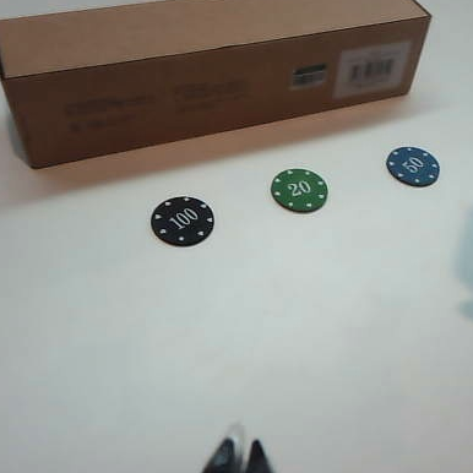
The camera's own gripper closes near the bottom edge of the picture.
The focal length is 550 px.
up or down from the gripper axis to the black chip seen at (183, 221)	down
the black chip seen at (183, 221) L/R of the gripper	left
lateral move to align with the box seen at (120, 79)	9.8 cm to the left
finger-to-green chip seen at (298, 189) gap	28.7 cm
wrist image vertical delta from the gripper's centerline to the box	0.1 cm up
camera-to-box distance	33.8 cm
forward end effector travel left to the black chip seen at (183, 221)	24.2 cm
